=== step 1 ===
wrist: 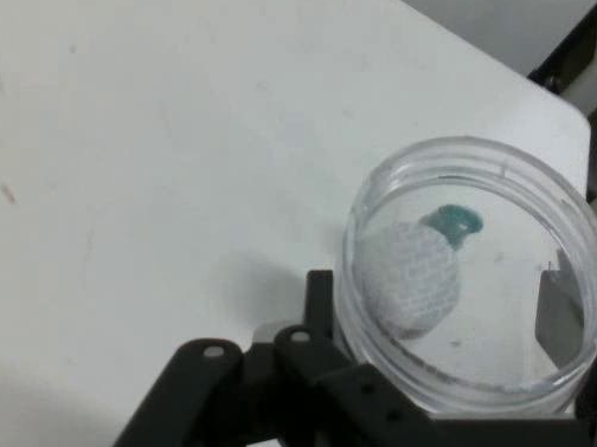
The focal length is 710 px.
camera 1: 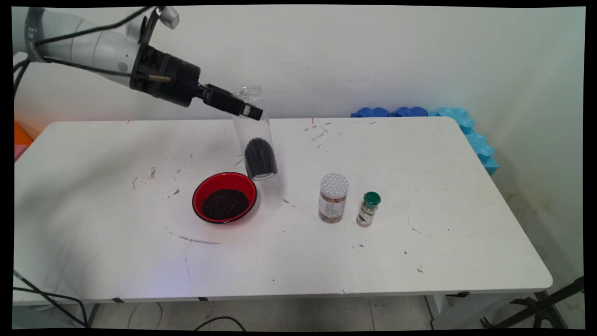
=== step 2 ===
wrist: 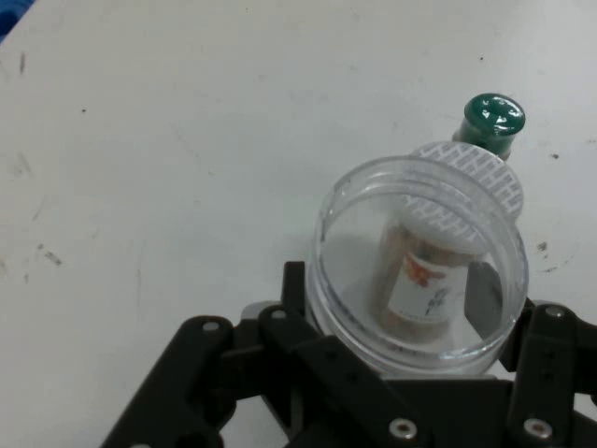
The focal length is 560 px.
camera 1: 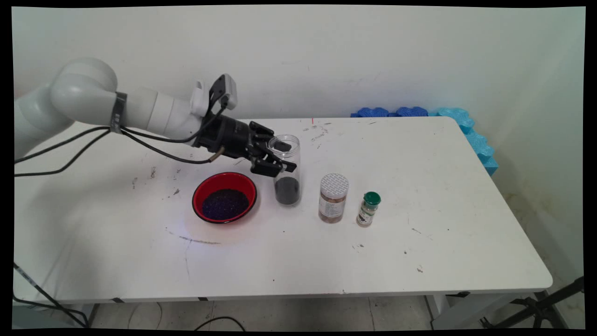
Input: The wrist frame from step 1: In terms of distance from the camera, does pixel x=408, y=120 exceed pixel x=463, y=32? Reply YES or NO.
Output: NO
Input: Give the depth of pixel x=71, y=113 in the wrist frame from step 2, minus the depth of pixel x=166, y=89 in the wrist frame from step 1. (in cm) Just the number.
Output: -11.7
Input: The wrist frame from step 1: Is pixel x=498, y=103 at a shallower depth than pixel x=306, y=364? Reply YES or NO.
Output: NO
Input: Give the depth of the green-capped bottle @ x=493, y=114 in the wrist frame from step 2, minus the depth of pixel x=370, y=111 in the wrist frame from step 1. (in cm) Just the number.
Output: -33.6
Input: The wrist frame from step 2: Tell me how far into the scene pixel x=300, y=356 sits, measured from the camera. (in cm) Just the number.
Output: 11.7
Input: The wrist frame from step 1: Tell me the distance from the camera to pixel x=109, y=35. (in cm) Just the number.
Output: 60.0
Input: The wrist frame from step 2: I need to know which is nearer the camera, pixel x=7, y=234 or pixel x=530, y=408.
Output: pixel x=530, y=408
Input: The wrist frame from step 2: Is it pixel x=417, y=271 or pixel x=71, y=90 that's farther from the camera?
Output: pixel x=71, y=90
